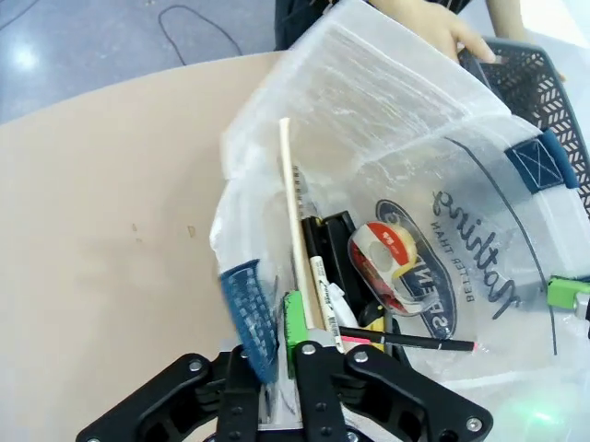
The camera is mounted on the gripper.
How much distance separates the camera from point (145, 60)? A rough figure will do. Looks like 1.18m.
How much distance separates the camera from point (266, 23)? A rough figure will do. Looks like 1.35m.
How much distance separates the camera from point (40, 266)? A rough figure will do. Looks like 0.27m.
